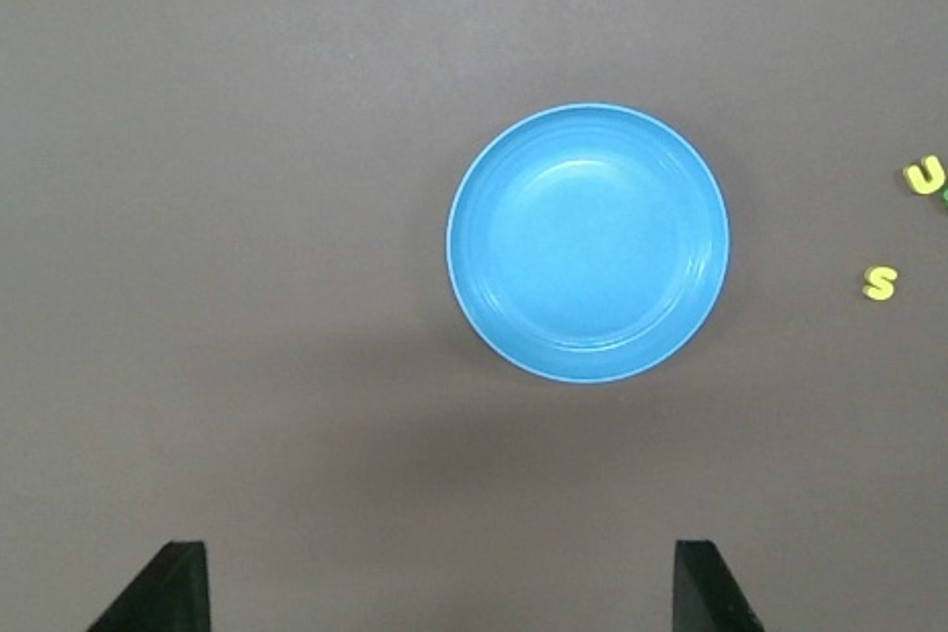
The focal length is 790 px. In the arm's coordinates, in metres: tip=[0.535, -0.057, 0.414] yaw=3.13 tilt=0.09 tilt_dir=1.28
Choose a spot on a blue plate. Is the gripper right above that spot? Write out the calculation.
Blue plate: at (590, 215)
Going straight down, the gripper lands at: (493, 247)
Offset right in the image ≈ 0.070 m
Offset up in the image ≈ 0.022 m
Image right, in the arm's axes = (cos(yaw), sin(yaw)) = (cos(3.13), sin(3.13)) = (-1.000, 0.012)
Image up, in the arm's axes = (-sin(yaw), cos(yaw)) = (-0.012, -1.000)
Move = offset right × image right + offset up × image up = 0.070 × (-1.000, 0.012) + 0.022 × (-0.012, -1.000) = (-0.070, -0.021) m
Goal = tip + move = (0.535, -0.057) + (-0.070, -0.021) = (0.465, -0.078) m
Length of the move = √((-0.070)² + (-0.021)²) = 0.073 m
Lined up (within 0.02 m)? 0.073 ≥ 0.02, so no
